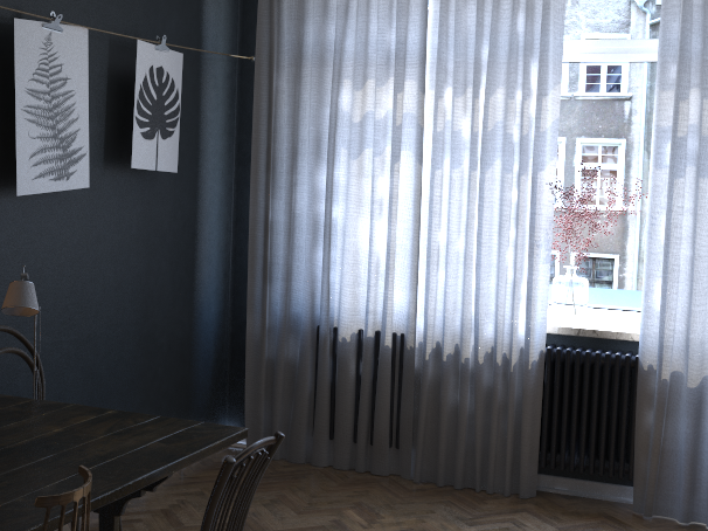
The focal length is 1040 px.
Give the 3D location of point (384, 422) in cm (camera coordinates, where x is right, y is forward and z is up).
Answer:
(16, 530, -80)

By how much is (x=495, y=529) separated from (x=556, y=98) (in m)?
2.01

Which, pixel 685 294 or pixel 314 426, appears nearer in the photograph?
pixel 685 294

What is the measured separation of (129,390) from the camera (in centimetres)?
488

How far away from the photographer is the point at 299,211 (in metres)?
5.46

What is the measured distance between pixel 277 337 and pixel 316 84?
134 centimetres

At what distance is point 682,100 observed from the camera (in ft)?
15.4

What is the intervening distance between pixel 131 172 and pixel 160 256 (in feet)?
1.62

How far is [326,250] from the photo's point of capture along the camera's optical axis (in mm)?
5369

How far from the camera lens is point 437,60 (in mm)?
5065

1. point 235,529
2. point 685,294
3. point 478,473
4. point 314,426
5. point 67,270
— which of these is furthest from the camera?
point 314,426

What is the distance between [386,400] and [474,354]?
53 cm

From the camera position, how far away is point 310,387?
5480 mm

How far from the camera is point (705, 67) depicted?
15.2ft

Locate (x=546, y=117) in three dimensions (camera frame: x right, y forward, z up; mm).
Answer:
(910, 4915, 700)

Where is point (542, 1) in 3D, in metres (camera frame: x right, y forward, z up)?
(0.89, 4.88, 1.24)

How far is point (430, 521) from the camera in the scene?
4.67 meters

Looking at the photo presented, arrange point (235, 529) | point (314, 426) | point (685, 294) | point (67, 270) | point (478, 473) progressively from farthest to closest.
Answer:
1. point (314, 426)
2. point (478, 473)
3. point (685, 294)
4. point (67, 270)
5. point (235, 529)

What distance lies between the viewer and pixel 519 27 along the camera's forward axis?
4955mm

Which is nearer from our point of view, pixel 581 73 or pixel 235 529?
pixel 235 529

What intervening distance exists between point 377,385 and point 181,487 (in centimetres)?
110

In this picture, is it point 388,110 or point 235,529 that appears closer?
point 235,529

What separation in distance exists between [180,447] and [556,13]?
296 cm
